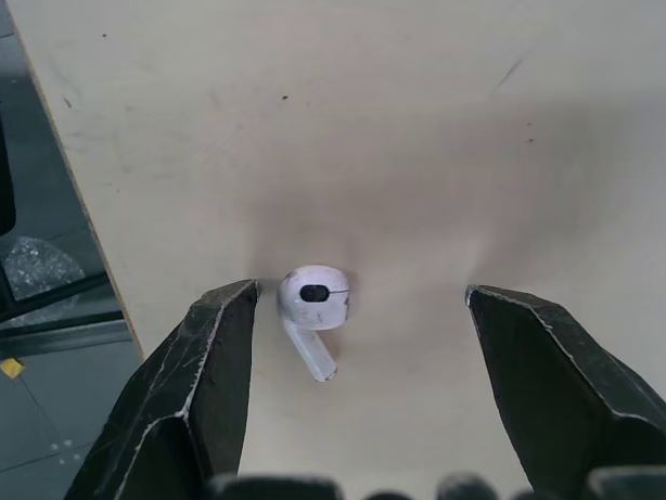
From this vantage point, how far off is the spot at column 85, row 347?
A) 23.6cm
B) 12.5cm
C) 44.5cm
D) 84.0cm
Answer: D
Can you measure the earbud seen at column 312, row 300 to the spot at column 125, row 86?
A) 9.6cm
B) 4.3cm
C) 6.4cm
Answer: C
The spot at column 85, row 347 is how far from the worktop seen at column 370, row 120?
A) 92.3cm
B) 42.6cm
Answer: A
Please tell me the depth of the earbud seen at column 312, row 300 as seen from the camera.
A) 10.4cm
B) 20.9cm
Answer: A
